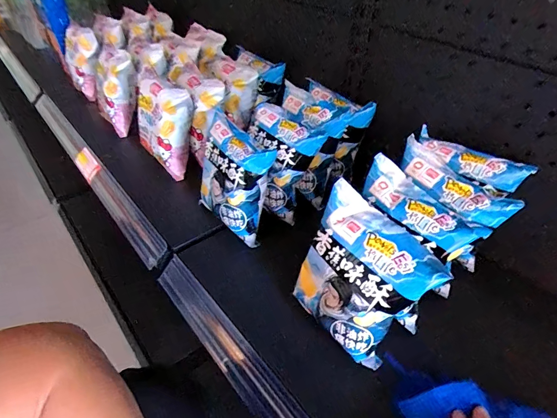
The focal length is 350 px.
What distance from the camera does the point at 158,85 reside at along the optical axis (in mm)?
571

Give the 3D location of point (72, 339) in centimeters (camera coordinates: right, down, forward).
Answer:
(-15.6, 9.9, 25.9)

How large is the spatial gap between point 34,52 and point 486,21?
1.397 meters

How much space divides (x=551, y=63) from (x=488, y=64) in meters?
0.058

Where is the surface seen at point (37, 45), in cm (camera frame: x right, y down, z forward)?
(-78.9, -53.6, 111.2)

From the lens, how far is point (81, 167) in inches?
25.56

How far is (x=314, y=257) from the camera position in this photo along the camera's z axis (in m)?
0.388

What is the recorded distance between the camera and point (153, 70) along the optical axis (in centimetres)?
59.6

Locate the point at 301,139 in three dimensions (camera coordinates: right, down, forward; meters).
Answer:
(0.031, -0.095, 0.480)

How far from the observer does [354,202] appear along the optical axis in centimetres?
36.7

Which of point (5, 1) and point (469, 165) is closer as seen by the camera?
point (469, 165)

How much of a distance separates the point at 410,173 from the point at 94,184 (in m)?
0.519

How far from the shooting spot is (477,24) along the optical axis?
401mm

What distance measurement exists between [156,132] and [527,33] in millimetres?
507

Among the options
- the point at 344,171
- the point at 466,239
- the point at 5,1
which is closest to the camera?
the point at 466,239

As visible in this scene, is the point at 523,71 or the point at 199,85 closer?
the point at 523,71

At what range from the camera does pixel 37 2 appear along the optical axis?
87.0 centimetres

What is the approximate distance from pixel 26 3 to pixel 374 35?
97.9 centimetres

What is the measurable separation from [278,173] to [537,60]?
31.3 centimetres

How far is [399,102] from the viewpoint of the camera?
1.667ft

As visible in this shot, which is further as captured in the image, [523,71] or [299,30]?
[299,30]

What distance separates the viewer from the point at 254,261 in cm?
55.3

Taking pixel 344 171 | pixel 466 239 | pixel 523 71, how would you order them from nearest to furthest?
pixel 466 239, pixel 523 71, pixel 344 171
